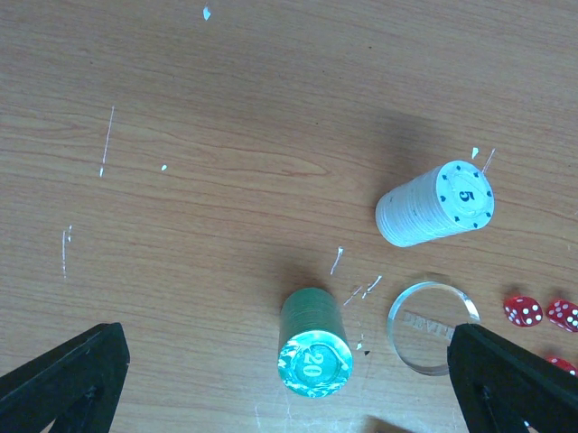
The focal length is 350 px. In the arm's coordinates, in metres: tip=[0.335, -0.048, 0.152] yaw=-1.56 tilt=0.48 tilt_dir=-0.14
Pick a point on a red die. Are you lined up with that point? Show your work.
Red die: pixel (522, 310)
Spot straight below the gripper: (271, 279)
Offset right in the image ~ 0.164 m
Offset up in the image ~ -0.021 m
Image right, in the arm's axes = (cos(yaw), sin(yaw)) = (cos(-1.56), sin(-1.56)) = (0.011, -1.000)
Image up, in the arm's axes = (-sin(yaw), cos(yaw)) = (1.000, 0.011)
Move = offset right * image right + offset up * image up = 0.164 * (0.011, -1.000) + (-0.021) * (1.000, 0.011) = (-0.019, -0.164) m
Goal = tip + move = (0.335, -0.048) + (-0.019, -0.164) = (0.316, -0.212) m
Length of the move = sqrt((-0.019)**2 + (-0.164)**2) = 0.165 m
Lined up (within 0.02 m)? 0.165 >= 0.02, so no
